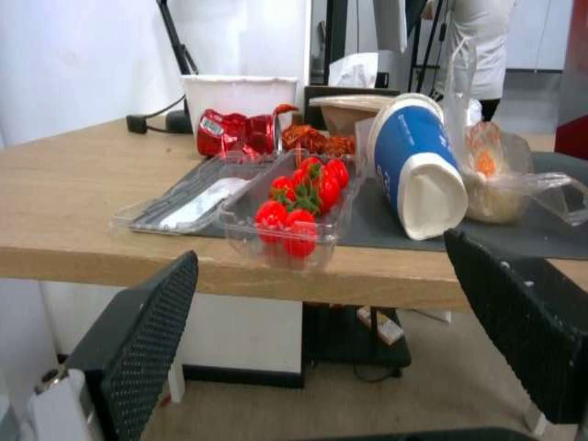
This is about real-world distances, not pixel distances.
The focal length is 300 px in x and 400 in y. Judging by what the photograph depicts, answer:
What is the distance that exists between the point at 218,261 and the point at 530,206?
1.071 feet

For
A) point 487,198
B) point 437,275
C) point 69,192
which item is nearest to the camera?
point 437,275

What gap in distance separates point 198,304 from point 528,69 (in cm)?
283.2

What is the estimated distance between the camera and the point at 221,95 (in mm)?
467

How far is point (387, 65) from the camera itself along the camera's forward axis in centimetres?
258.2

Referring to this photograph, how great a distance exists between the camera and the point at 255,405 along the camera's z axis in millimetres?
1021

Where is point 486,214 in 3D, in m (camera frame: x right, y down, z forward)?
(0.179, -0.010, 0.281)

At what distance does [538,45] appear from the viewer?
7.631 feet

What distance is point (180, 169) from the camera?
41.4 centimetres

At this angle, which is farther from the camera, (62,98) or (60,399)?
(62,98)

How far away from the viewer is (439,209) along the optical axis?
0.248 meters

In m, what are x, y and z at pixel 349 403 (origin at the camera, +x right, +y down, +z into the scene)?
(0.183, 0.462, 1.045)

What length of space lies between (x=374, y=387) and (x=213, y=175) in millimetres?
971

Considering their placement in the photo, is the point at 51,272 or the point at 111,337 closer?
the point at 111,337

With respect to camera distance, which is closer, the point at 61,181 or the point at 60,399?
the point at 60,399

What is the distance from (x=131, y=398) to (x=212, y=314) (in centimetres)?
98.6

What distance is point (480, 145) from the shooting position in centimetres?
29.9

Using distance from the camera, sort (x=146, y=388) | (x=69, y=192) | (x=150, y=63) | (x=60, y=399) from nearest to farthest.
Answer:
(x=60, y=399)
(x=146, y=388)
(x=69, y=192)
(x=150, y=63)

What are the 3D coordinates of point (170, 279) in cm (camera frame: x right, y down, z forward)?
(-4.1, 1.3, 9.5)

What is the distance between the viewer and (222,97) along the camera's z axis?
1.534 feet

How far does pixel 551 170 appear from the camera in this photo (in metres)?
0.448

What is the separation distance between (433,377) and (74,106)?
1.391 meters

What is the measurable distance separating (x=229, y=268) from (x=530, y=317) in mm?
182
